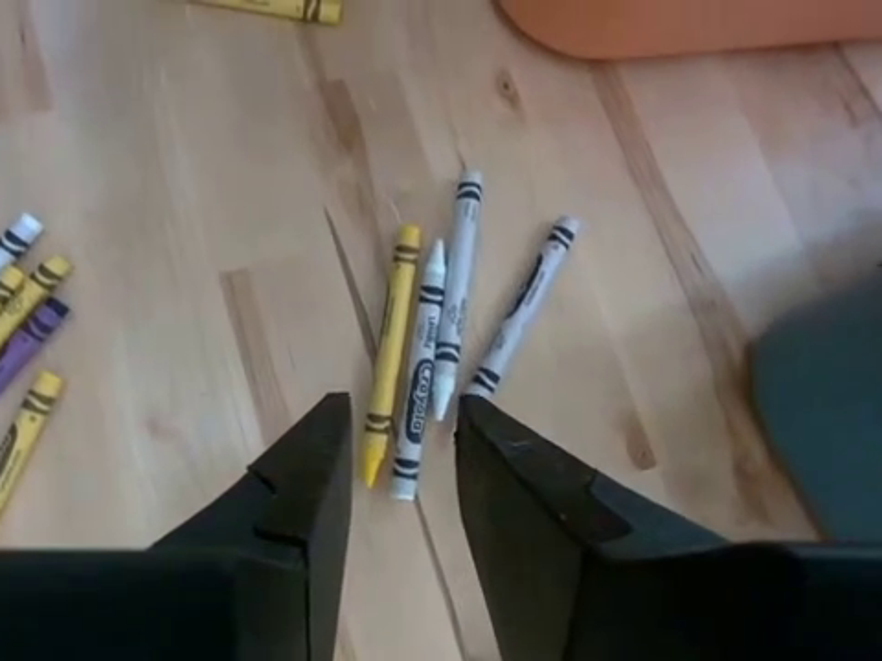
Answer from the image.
Q1. If a robot asked for the rightmost of the purple crayon near <41, 324> and the yellow crayon near <381, 414> picked the purple crayon near <41, 324>, did it make a mistake?
A1. yes

Q2. To crop this photo so the yellow crayon near <381, 414> is cut out but the purple crayon near <41, 324> stays in, which side should be trimmed: right or left?
A2. right

